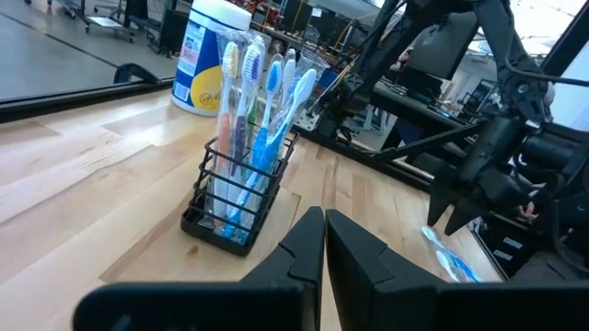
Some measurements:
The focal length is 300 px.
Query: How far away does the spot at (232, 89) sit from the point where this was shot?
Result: 24.9 cm
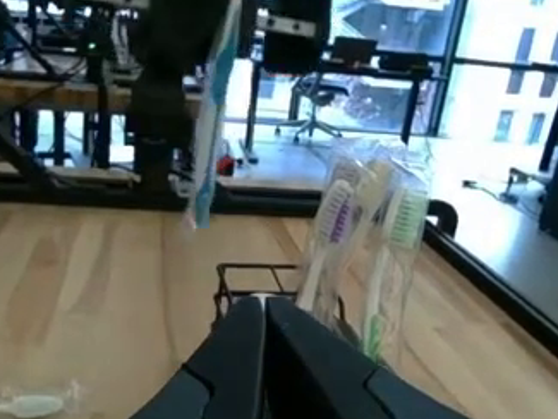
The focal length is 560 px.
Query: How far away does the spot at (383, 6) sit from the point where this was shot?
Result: 450.1 cm
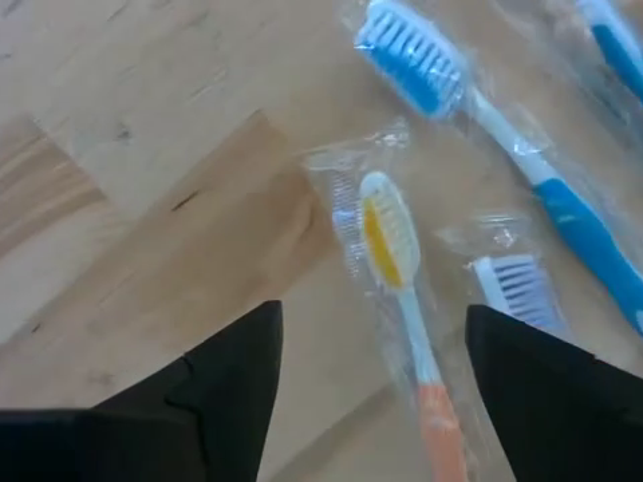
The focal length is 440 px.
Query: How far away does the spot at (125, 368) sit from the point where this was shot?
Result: 13.3 cm
